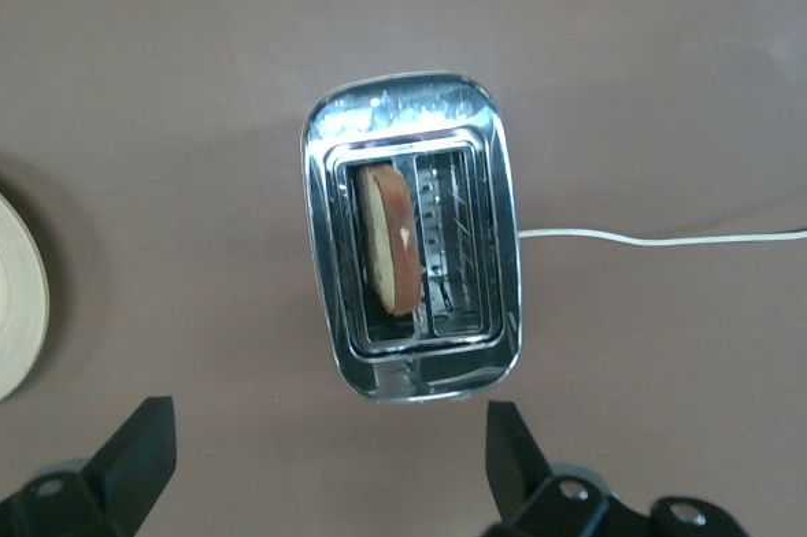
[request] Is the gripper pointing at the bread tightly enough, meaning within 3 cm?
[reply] No
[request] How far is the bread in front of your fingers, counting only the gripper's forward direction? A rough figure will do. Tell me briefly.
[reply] 20 cm more.
